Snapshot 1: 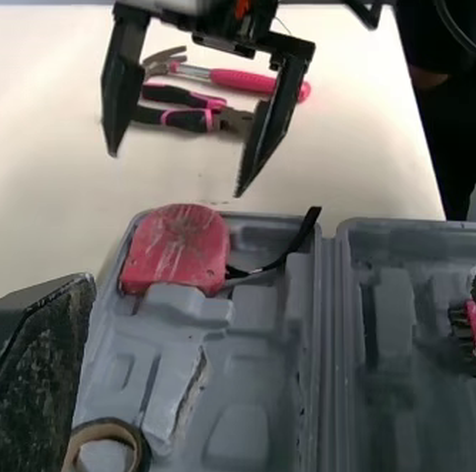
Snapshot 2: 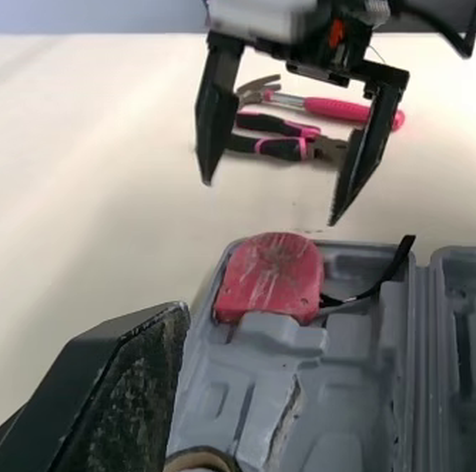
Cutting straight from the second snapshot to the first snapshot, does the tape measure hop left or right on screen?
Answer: Left.
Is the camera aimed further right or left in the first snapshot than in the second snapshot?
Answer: Right.
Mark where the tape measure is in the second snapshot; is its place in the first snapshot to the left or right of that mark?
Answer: Left.
